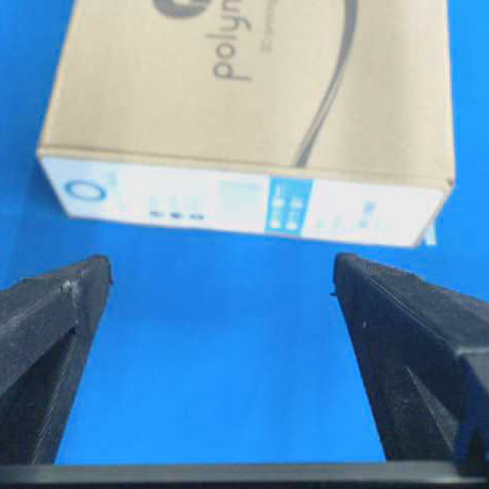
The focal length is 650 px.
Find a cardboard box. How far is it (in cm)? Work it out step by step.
Pixel: (258, 102)
Edge pixels: (45, 123), (452, 123)
Size in the image = 452 - 45 = 407 px
Physical size: about 20.2 cm
Distance = focal length * physical size / size in the image = 650 * 20.2 / 407 = 32.3 cm
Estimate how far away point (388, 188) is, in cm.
31.5
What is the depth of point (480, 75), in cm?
42.2
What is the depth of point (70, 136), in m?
0.316
